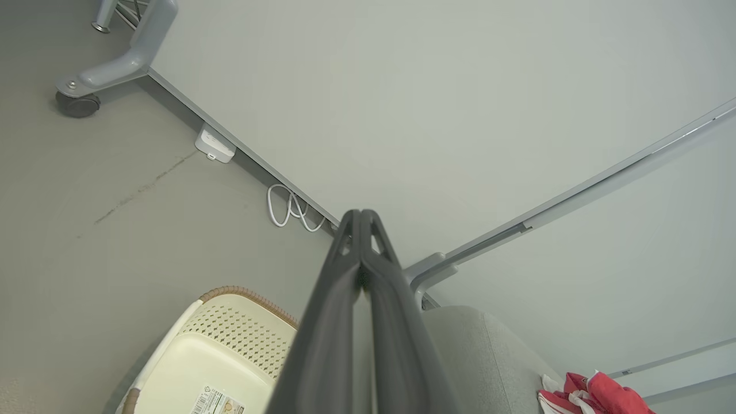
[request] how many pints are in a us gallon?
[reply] there are 8 pints in a us gallon.
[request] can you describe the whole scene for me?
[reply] a dark grey gripper reaches in from the bottom, with a cream plastic basket to its left and a grey padded-looking thing with red and white fabric to its right. behind it are big pale panels, one on a grey frame with a caster wheel. a white power strip or adapter and a looped white cord lie on the grey floor by the panel's edge.
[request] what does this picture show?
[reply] a gripper pointing down over a grey floor, with a cream basket, a white cord, pale panels on a wheeled frame and some red and white fabric around it.
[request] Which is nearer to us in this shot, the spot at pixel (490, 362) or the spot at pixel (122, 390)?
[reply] Going with the spot at pixel (122, 390).
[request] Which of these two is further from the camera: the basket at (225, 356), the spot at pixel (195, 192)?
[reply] I think the spot at pixel (195, 192).
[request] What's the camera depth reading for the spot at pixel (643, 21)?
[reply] Close to 52.8 centimeters.
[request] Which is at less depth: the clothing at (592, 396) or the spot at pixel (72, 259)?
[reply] Going with the spot at pixel (72, 259).
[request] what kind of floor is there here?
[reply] it's a plain, smooth grey floor with a dark scuff line on it.
